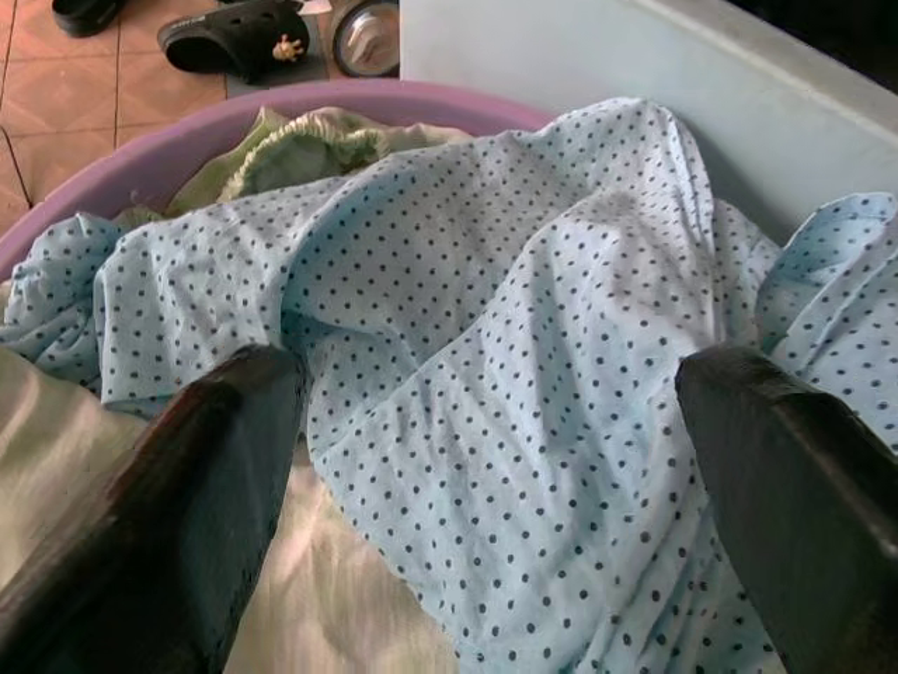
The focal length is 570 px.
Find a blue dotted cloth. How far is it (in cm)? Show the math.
Position in the image: (533, 353)
Opposite edges: (448, 146), (448, 633)
Span in the image = 633 - 146 = 487 px
Physical span ≈ 15.1 cm
Depth = focal length * physical span / span in the image = 570 * 15.1 / 487 = 17.7 cm
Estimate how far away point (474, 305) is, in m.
0.176
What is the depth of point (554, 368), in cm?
16.2
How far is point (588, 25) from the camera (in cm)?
23.6
